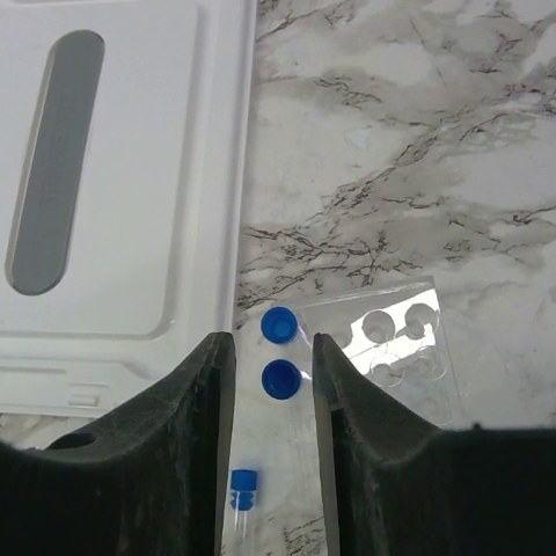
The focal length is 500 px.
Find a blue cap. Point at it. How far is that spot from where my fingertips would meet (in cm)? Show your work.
Where the fingertips would meet: at (272, 345), depth ≈ 14.9 cm
Blue cap: at (282, 375), depth ≈ 16.9 cm
Forward = object depth - fingertip depth = 16.9 - 14.9 = 2.0 cm
Right of the fingertips ≈ 0.3 cm
Down from the fingertips ≈ 1.3 cm
Distance = √(forward² + right² + down²) = √(2.0² + 0.3² + 1.3²) = 2.4 cm
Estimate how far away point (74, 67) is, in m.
0.306
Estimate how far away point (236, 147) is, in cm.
28.3
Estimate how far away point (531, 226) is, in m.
0.263
